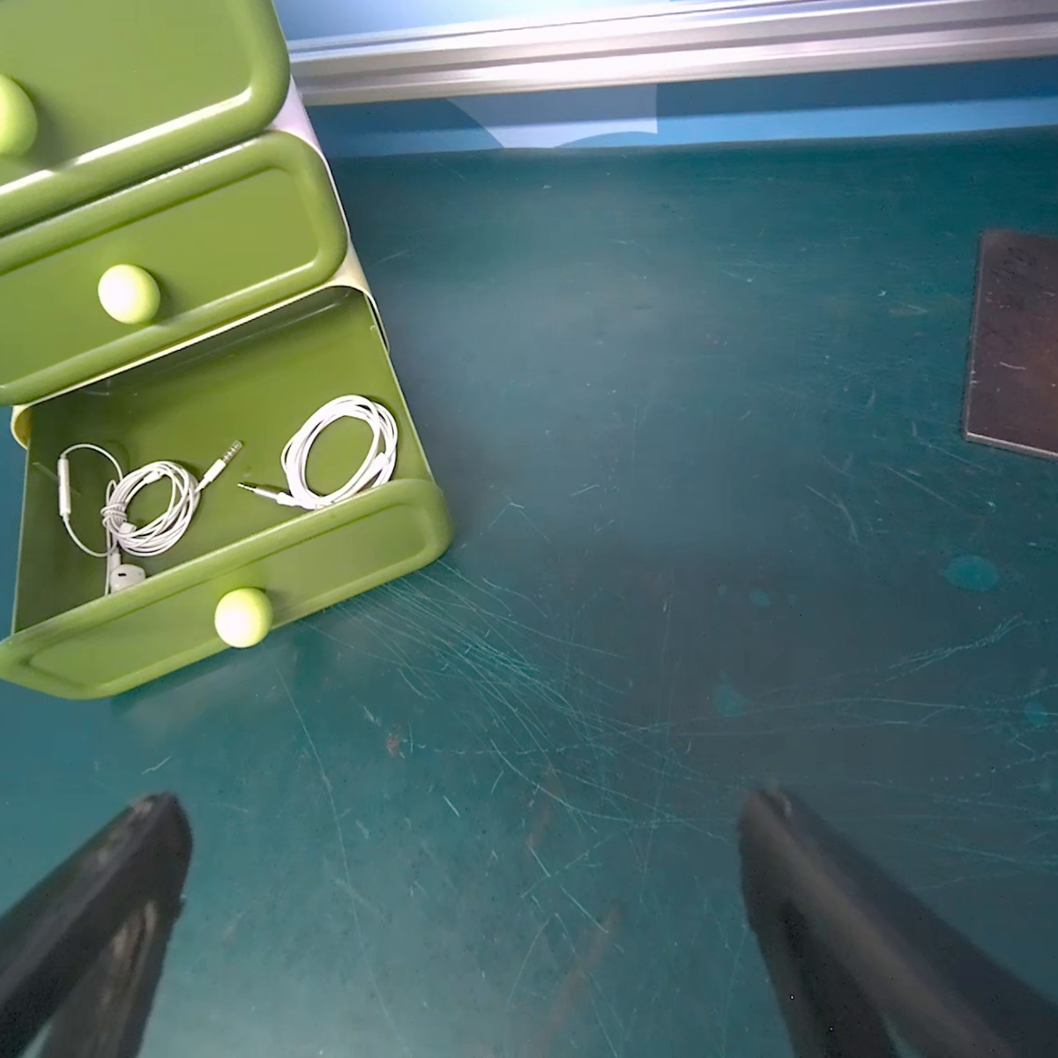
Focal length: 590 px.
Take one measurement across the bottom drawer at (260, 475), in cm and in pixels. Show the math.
True size ≈ 20.3 cm
Endpoints: (19, 572), (408, 416)
Apparent size = √((408 − 19)² + (572 − 416)²) = 419 px
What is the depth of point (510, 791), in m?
0.245
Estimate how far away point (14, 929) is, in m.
0.065
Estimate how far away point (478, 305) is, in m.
0.396
